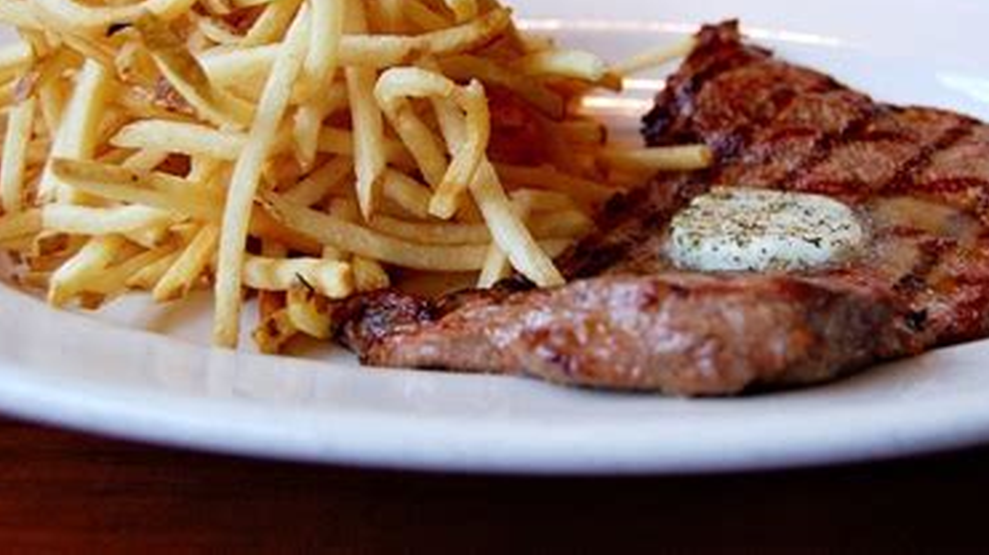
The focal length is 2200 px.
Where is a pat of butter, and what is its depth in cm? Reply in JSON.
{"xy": [761, 230], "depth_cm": 56.3}
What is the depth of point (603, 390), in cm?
49.5
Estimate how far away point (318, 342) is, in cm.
55.6
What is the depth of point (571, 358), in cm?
49.4
